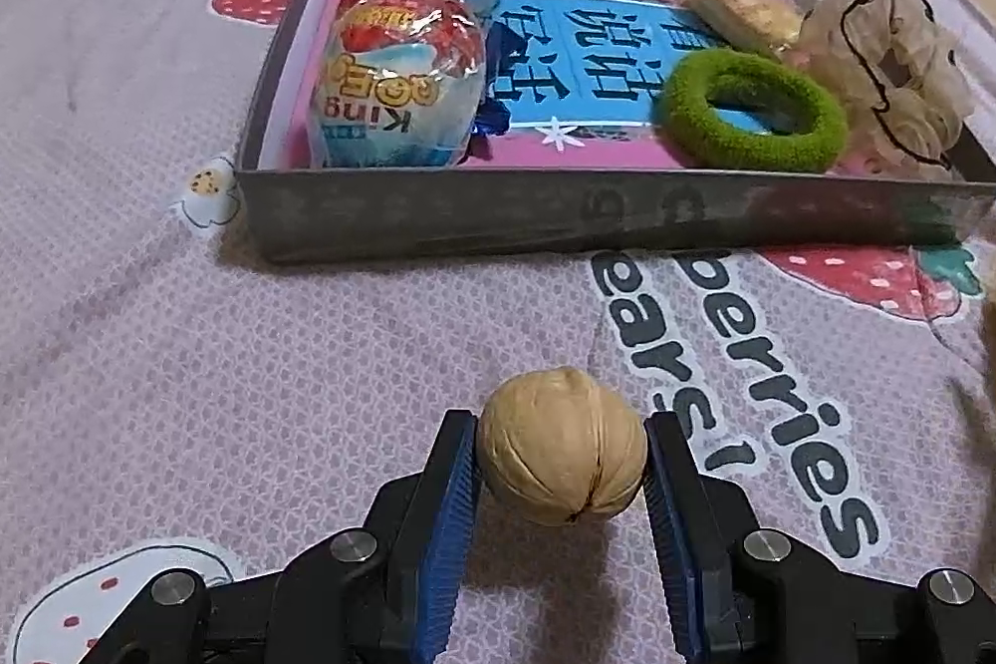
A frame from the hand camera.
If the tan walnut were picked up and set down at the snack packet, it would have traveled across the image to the right.
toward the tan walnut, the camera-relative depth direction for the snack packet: closer
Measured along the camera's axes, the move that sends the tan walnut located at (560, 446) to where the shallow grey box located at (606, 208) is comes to 1.4 cm to the right, 4.9 cm up and 9.3 cm forward.
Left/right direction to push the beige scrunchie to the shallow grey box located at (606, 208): left.
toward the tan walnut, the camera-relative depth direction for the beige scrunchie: closer
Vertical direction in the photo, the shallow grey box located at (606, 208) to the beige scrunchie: up.
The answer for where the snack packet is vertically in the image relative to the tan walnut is up.
